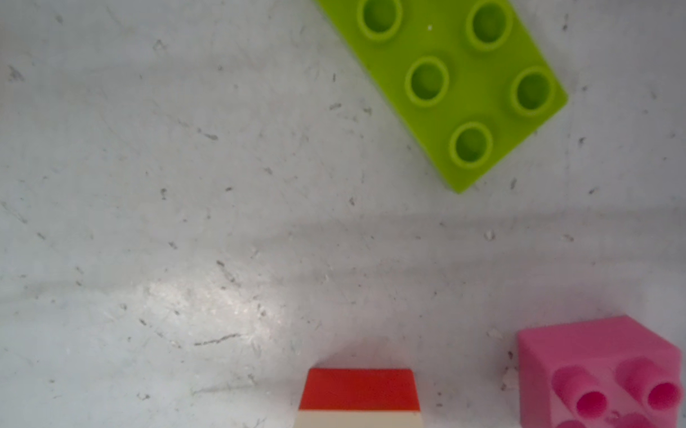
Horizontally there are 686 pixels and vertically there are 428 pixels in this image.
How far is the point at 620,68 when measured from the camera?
83 mm

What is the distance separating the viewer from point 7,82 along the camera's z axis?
0.301 ft

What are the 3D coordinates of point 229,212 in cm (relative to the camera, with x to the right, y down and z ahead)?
(-2.7, 0.0, 9.3)

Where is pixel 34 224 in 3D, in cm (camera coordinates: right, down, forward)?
(-7.5, 0.3, 9.7)

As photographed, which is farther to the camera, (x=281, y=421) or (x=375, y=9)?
(x=281, y=421)

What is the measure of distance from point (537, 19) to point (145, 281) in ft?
0.351

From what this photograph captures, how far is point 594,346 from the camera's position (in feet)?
0.261

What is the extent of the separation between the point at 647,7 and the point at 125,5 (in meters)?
0.110

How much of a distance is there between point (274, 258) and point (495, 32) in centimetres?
6.6

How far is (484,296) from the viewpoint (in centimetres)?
9.2

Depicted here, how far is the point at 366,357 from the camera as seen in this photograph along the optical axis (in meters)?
0.097

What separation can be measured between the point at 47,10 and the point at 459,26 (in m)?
0.087

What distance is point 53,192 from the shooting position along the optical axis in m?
0.095

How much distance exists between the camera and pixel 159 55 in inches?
3.50

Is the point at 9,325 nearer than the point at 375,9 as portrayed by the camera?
No

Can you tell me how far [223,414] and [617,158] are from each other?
11.7 cm

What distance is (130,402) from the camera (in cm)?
10.3

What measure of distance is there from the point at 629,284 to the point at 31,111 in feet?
0.482

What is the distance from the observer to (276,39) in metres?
0.087

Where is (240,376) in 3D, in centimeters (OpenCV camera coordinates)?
(-2.8, 4.1, 10.0)
